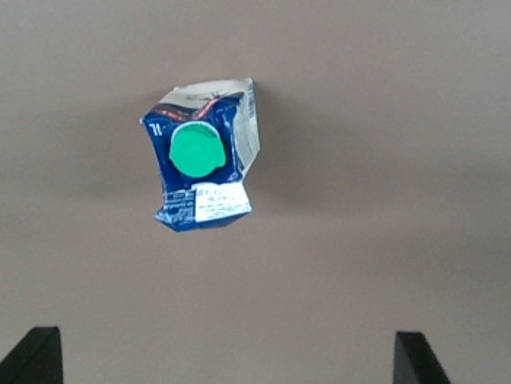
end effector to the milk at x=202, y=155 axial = 185 mm
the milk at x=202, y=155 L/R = Left
